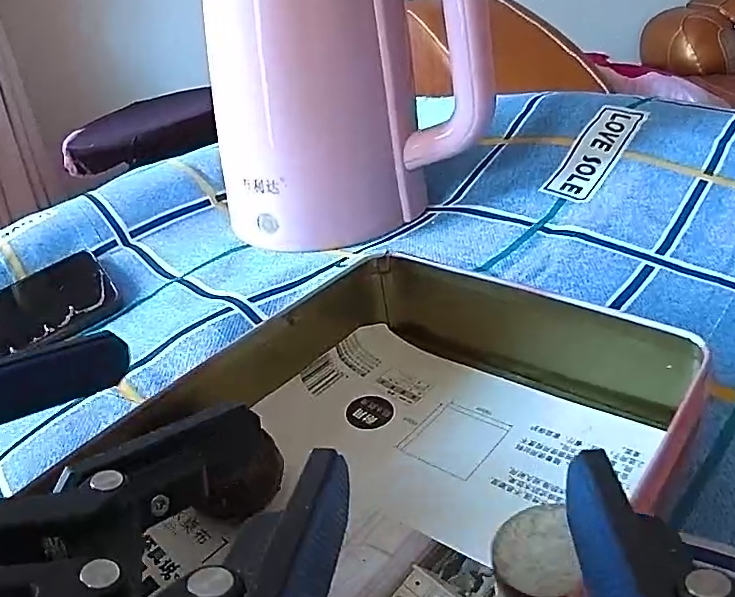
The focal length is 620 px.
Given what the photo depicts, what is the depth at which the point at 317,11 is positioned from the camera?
32.2 centimetres

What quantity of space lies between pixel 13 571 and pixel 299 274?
27.9 cm

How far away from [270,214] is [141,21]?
6.662 ft

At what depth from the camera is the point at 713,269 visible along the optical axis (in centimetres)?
28.2

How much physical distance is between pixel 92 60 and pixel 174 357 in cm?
218.4

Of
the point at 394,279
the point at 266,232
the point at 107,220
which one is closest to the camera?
the point at 394,279

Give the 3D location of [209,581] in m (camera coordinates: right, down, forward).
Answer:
(-0.023, 0.038, 0.076)

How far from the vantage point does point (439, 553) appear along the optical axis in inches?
7.12

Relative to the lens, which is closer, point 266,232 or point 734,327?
point 734,327

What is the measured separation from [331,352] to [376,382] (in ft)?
0.079

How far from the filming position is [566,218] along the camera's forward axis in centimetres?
35.0

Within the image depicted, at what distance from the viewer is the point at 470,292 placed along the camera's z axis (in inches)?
9.75

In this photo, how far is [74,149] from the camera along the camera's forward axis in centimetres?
165.6

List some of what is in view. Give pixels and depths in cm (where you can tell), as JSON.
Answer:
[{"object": "tin", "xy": [687, 408], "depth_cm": 15.7}, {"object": "dark fruit", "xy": [247, 475]}]

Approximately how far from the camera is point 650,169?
345mm

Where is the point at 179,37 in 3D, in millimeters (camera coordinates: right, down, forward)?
(-714, -946, 2042)

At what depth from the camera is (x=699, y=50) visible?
190.0 centimetres

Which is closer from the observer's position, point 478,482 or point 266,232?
point 478,482
